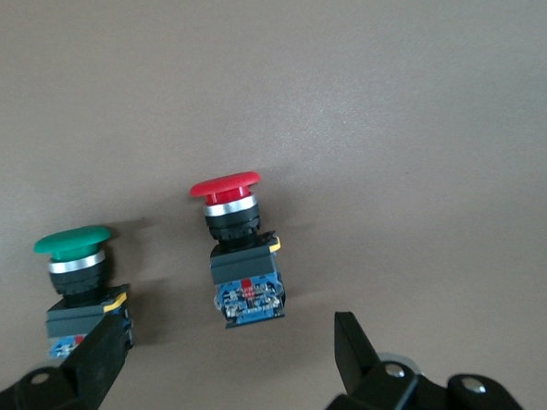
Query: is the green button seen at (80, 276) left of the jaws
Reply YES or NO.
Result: YES
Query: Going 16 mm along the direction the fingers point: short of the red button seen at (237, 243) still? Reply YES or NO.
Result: YES
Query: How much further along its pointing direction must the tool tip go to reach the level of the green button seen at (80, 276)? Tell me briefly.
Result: The axial distance from the jaws to the green button seen at (80, 276) is 3.3 cm.
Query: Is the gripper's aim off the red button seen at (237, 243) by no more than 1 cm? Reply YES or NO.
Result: NO
